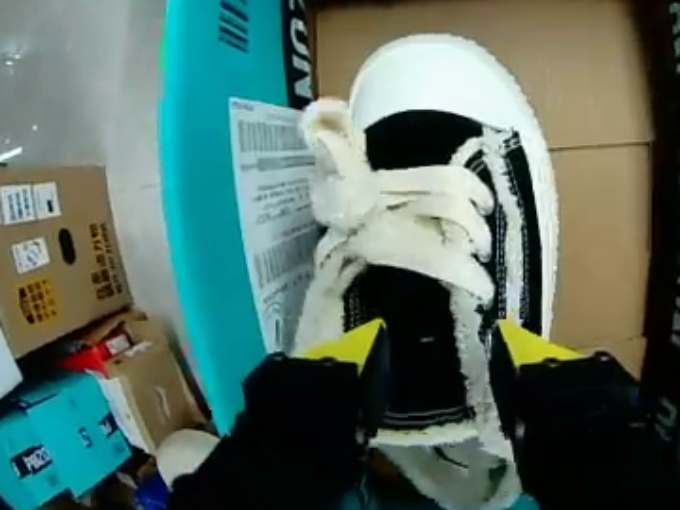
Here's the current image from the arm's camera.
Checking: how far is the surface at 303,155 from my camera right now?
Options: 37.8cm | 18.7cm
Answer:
18.7cm
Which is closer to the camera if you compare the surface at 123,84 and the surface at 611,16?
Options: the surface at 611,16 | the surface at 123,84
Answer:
the surface at 611,16
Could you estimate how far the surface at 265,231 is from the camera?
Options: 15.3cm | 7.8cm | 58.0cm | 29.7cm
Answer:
15.3cm
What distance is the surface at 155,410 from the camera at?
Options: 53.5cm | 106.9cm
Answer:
106.9cm
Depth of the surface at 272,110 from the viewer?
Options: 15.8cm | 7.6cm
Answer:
15.8cm
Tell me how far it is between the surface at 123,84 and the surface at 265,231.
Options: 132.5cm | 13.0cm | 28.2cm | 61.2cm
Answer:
132.5cm
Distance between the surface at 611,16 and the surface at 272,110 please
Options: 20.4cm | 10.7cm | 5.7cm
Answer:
20.4cm
